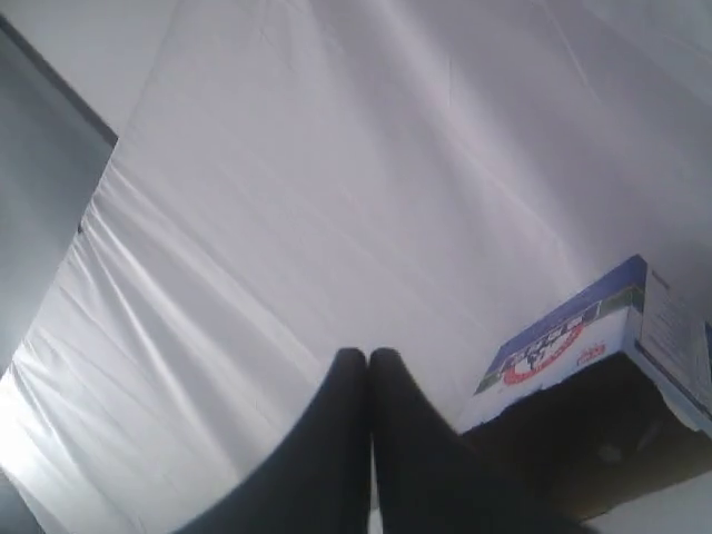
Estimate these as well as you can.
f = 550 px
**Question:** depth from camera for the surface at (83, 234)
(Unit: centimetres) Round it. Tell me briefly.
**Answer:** Approximately 83 cm.

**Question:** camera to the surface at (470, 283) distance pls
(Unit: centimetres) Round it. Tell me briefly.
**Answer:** I'd say 62 cm.

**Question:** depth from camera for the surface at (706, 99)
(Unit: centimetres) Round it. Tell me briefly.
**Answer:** Depth: 50 cm.

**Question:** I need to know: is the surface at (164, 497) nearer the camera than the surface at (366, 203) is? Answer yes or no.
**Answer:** no

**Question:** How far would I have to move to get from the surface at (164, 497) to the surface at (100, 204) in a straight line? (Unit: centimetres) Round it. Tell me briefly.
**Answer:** Approximately 44 cm.

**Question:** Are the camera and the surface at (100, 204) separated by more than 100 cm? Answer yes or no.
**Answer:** no

